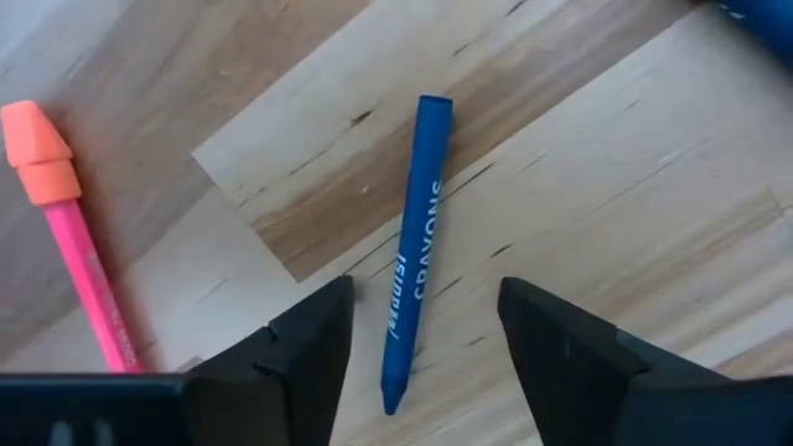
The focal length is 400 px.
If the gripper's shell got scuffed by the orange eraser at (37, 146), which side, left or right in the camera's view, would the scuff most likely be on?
Left.
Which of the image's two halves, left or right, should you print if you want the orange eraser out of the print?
Right.
